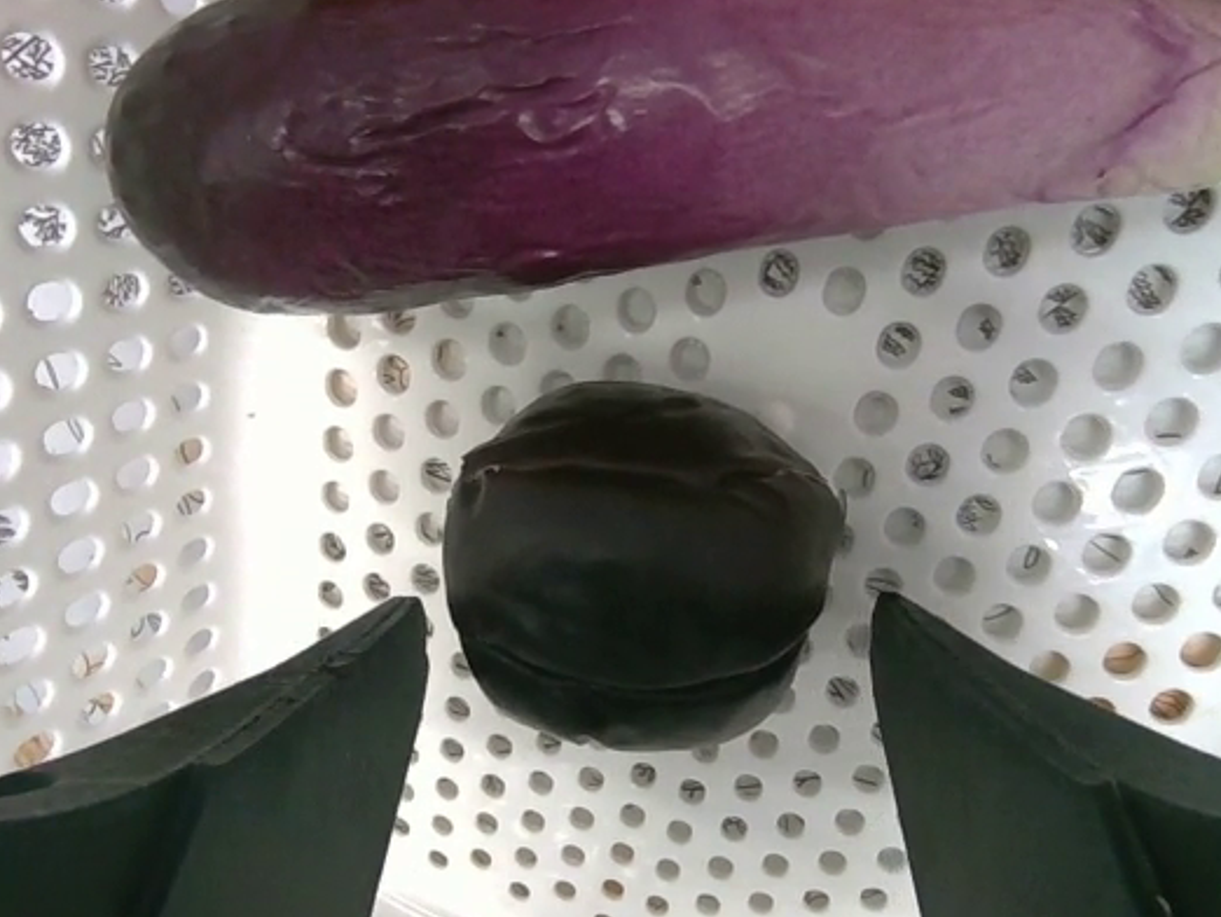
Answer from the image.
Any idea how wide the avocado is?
Approximately 0.053 m.
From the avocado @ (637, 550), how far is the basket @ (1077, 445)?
Roughly 0.078 m in a straight line.
